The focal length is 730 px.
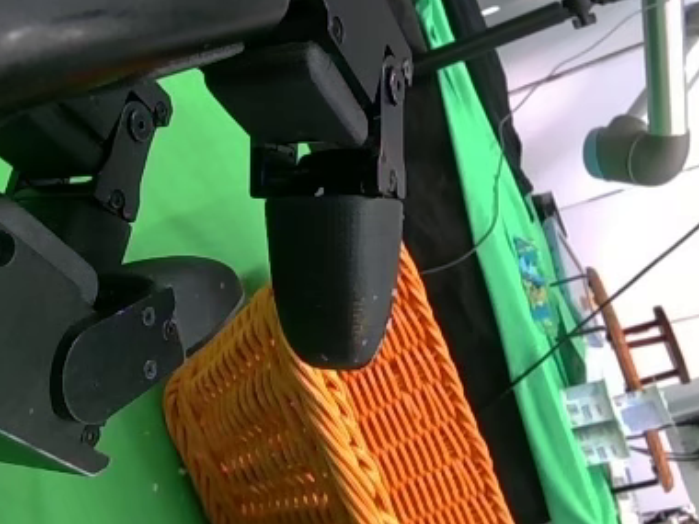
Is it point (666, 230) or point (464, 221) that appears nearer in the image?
point (464, 221)

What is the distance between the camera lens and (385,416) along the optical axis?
424 millimetres

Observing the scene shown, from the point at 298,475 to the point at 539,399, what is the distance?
2.317 ft

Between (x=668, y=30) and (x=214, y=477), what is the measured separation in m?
1.328

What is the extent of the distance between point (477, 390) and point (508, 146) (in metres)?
0.496

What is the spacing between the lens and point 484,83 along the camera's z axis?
1.174 m

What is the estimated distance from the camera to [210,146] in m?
0.416

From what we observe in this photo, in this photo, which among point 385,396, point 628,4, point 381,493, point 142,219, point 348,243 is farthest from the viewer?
point 628,4

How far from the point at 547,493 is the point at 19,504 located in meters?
0.820

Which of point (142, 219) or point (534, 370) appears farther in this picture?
point (534, 370)

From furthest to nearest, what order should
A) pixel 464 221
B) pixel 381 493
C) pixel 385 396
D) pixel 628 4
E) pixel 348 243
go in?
1. pixel 628 4
2. pixel 464 221
3. pixel 385 396
4. pixel 381 493
5. pixel 348 243

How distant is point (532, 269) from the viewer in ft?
3.447

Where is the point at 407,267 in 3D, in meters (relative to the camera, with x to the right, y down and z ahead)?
(0.032, 0.003, 0.416)

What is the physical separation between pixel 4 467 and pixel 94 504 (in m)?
0.041

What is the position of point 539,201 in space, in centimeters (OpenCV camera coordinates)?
(45.2, -14.7, 174.0)

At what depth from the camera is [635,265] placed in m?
2.053

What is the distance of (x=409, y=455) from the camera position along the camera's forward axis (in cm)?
42.6

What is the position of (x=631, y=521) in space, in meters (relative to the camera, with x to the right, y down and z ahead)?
(0.557, 0.512, 1.485)

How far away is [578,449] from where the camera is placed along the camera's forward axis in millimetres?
955

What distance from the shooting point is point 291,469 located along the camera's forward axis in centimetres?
27.1

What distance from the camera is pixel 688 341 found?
6.542ft

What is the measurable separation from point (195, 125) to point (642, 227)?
1833 mm

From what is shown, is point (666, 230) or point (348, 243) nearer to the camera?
point (348, 243)
